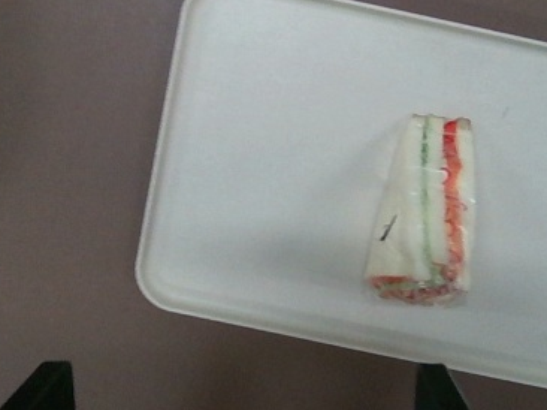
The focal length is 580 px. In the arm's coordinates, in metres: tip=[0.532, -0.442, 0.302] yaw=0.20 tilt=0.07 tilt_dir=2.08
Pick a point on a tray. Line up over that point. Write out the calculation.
Tray: at (259, 162)
Going straight down, the gripper lands at: (283, 215)
Error right in the image ~ -0.019 m
Error up in the image ~ 0.043 m
Image right, in the arm's axes = (cos(yaw), sin(yaw)) = (cos(0.20), sin(0.20)) = (0.980, 0.199)
Image up, in the arm's axes = (-sin(yaw), cos(yaw)) = (-0.199, 0.980)
Move = error right * image right + error up * image up = -0.019 * (0.980, 0.199) + 0.043 * (-0.199, 0.980) = (-0.027, 0.038) m
Target = tip + move = (0.532, -0.442) + (-0.027, 0.038) = (0.505, -0.404) m
Distance to move = sqrt((-0.027)**2 + 0.038**2) = 0.047 m
Lined up to begin with (within 0.02 m)? 0.047 >= 0.02, so no
